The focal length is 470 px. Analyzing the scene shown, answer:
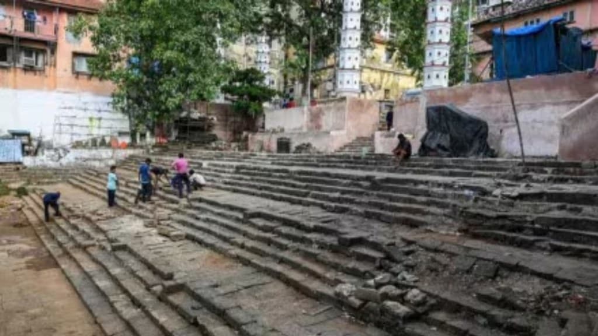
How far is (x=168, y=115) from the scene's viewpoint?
23875mm

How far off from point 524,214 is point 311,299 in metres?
3.18

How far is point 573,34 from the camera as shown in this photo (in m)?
13.5

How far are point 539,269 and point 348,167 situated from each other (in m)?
8.61

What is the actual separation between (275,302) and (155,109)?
19.7m

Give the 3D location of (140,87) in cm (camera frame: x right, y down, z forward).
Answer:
(-807, -409, 2373)

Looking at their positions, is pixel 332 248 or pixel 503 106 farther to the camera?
pixel 503 106

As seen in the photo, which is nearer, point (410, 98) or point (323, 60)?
point (410, 98)

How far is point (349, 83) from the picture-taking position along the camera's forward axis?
21750 mm

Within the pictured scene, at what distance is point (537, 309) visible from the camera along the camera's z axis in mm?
4434

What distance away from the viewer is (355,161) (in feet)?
45.6

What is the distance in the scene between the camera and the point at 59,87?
1018 inches

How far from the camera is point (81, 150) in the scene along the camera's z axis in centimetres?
2452

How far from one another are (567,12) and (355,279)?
23542mm

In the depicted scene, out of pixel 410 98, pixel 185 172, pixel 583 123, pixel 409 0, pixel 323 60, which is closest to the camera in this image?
pixel 583 123

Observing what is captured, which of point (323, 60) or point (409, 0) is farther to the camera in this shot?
point (323, 60)

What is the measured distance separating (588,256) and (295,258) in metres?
3.82

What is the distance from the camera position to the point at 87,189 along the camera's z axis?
60.1 ft

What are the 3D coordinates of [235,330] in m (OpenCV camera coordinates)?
(-0.72, 1.85, 5.29)

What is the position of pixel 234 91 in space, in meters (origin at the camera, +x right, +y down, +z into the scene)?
(-3.57, -4.25, 25.83)

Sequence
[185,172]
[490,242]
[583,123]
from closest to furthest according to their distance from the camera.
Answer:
[490,242] → [583,123] → [185,172]

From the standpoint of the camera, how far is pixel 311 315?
215 inches

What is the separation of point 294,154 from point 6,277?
10850 mm
